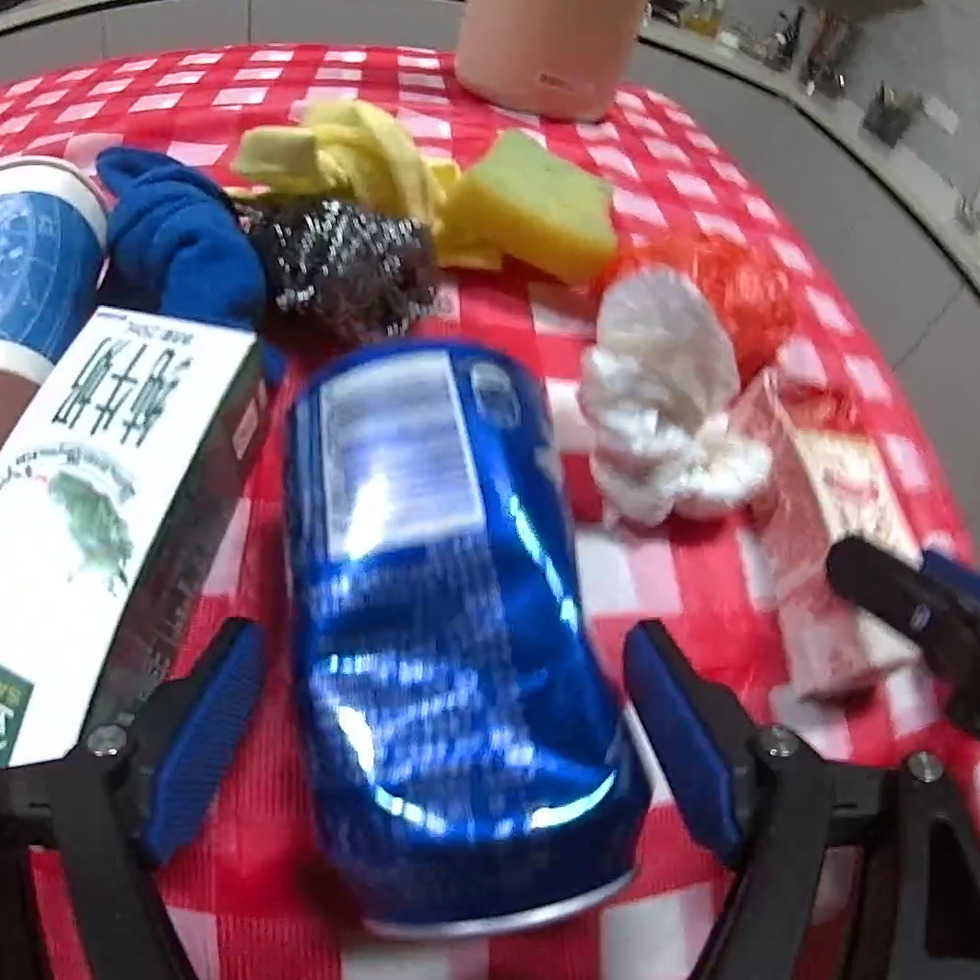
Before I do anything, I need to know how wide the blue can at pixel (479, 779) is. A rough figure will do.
~5 cm

